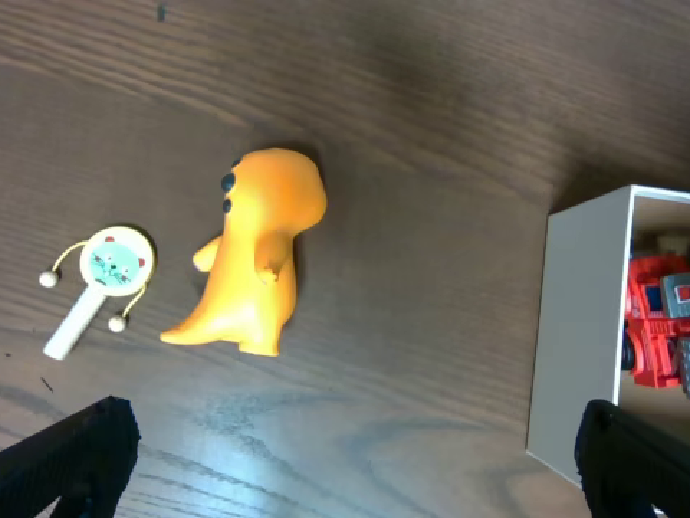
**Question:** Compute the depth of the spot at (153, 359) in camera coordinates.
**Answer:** ~33.9 centimetres

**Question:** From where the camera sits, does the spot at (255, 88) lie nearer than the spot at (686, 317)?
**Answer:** no

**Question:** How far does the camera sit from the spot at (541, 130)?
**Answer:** ~38.1 centimetres

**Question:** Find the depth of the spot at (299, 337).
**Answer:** ~34.9 centimetres

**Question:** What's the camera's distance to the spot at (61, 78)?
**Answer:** ~35.5 centimetres

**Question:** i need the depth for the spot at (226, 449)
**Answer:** ~33.7 centimetres

